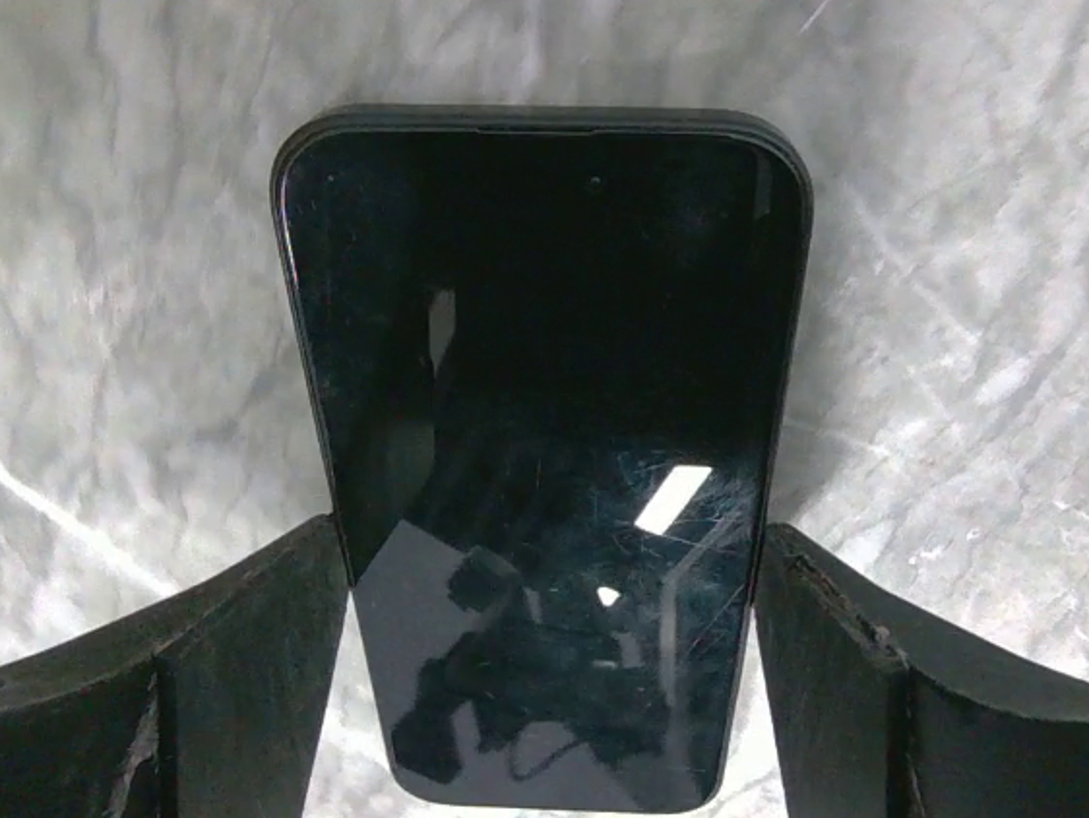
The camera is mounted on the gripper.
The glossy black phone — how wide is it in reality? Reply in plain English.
About 7.2 centimetres across.
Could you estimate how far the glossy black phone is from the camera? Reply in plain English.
Approximately 11.8 centimetres.
